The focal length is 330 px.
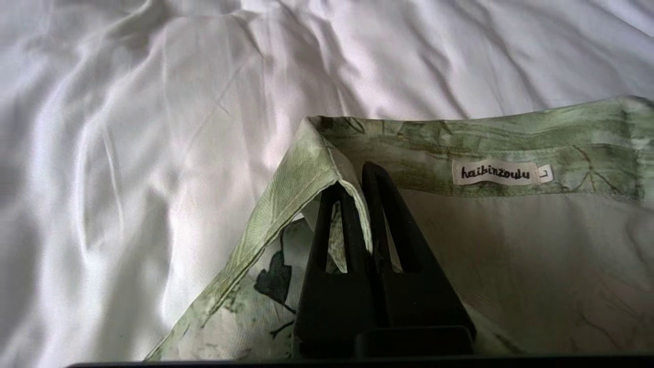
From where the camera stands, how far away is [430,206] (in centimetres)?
18.0

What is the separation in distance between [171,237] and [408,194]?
0.124m

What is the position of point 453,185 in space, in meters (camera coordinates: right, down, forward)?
(0.071, -0.002, 0.184)

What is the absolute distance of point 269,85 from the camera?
0.656 ft

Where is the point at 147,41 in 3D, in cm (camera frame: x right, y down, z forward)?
(-11.0, -9.1, 20.2)

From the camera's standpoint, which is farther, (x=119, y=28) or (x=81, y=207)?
(x=119, y=28)

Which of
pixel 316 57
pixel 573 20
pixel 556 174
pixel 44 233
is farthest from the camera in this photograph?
pixel 573 20

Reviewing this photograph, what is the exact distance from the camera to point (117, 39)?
0.199 metres

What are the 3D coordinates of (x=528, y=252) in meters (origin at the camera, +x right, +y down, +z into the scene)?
(0.107, 0.033, 0.173)

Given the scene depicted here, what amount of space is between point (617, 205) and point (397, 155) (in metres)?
0.128

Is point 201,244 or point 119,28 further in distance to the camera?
point 119,28

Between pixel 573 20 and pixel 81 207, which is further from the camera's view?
pixel 573 20

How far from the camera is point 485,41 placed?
240 mm

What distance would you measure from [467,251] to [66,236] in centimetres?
20.0

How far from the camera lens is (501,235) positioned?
177 mm

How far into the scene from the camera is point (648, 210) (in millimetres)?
187

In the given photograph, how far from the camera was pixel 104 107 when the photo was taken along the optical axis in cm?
18.2

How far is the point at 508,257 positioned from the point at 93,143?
0.227 m

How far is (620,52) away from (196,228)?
325 millimetres

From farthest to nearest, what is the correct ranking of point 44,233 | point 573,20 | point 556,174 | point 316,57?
point 573,20 > point 316,57 > point 556,174 > point 44,233

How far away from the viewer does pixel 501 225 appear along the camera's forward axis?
179 millimetres

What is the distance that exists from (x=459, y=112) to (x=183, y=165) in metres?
0.172

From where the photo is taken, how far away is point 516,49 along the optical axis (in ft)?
0.785
